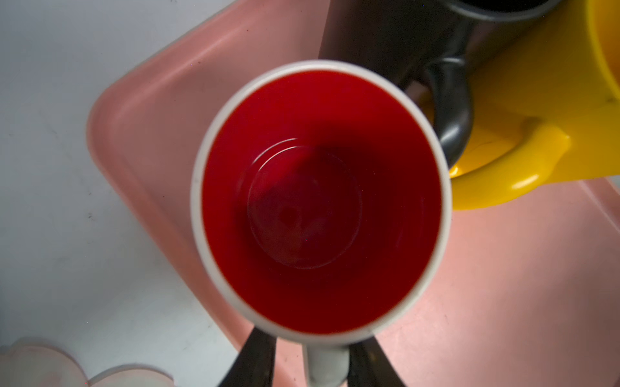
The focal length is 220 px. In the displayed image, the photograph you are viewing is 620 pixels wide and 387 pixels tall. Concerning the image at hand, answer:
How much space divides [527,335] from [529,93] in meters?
0.17

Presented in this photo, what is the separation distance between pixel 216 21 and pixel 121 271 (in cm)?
16.4

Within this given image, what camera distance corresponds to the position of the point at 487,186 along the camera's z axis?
0.08 metres

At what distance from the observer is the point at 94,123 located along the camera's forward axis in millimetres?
133

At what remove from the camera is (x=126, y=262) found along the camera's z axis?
0.14m

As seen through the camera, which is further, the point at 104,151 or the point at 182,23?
the point at 182,23

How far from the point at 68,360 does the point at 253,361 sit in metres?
0.14

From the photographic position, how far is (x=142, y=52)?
153 mm

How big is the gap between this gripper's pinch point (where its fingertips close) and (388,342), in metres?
0.09

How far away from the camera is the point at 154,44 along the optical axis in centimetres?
15.5

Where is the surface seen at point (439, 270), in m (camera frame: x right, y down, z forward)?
(0.093, 0.055, 0.155)

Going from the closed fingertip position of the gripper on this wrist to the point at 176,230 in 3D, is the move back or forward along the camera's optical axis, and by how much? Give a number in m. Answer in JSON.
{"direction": "forward", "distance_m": 0.044}

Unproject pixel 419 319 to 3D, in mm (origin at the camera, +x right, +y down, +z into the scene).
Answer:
(76, 84, 149)

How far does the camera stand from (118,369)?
0.13 metres

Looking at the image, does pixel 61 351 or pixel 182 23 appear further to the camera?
pixel 182 23

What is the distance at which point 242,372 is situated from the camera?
2.38 inches

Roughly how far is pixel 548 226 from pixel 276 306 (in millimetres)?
218

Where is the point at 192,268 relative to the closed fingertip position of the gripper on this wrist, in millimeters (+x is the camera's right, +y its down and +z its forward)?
(-71, -5, 40)

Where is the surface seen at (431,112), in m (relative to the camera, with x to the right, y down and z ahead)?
(0.054, -0.031, 0.096)

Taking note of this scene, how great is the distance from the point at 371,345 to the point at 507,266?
0.16m

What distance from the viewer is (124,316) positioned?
13.2cm

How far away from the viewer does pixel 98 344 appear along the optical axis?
0.13 m

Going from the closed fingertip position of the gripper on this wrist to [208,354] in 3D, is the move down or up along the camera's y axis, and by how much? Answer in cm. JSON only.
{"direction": "down", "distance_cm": 4.5}
